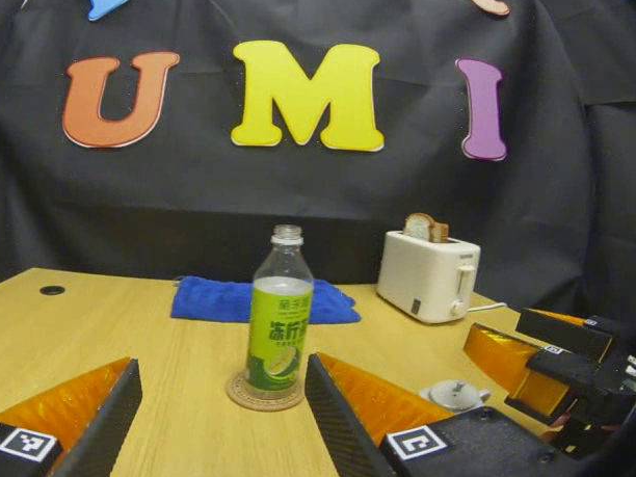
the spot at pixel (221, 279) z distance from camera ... 69 cm
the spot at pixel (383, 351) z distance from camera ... 45 cm
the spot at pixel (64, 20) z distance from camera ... 49 cm
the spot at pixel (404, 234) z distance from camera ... 68 cm
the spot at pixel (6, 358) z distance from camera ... 23 cm
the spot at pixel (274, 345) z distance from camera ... 30 cm
